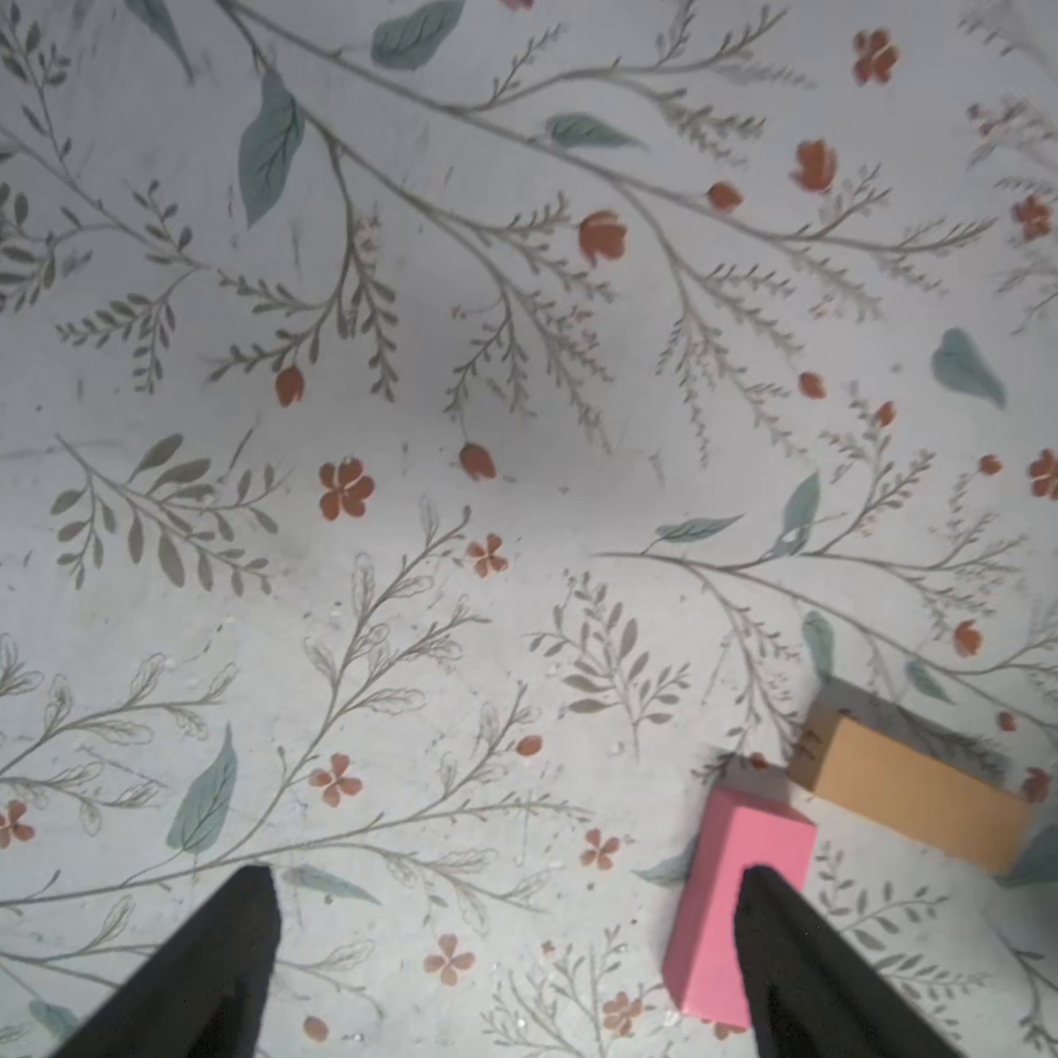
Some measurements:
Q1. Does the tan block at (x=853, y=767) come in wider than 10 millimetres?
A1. Yes.

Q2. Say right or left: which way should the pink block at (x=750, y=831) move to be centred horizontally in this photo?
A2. Left.

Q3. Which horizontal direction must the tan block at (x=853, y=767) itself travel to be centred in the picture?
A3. Left.

